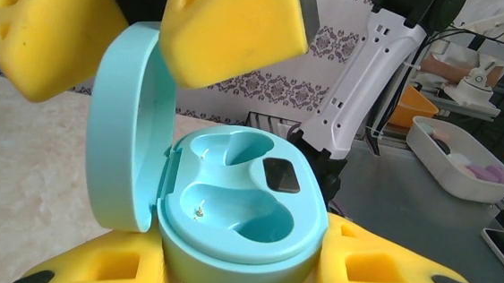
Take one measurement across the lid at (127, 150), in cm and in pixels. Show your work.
Actual size ≈ 4.4 cm
Edges: (120, 229), (141, 22)
Size in pixels = √((141 − 120)² + (229 − 22)²) = 208 px
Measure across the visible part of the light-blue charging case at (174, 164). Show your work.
Actual size ≈ 5.6 cm
Edges: (93, 92), (303, 280)
Size in pixels = √((303 − 93)² + (280 − 92)²) = 282 px
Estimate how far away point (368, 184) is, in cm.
70.0
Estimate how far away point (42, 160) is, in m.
0.526
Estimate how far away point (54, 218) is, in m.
0.446
